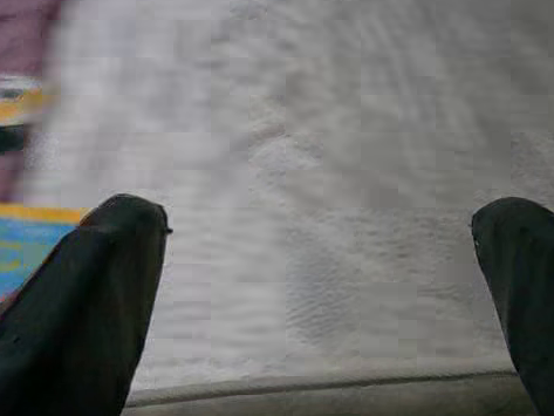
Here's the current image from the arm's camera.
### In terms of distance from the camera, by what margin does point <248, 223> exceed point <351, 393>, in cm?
9.2

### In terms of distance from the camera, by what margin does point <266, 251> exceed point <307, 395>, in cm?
7.3

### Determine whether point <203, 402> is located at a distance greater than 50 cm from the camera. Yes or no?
No

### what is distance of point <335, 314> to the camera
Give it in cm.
39.9

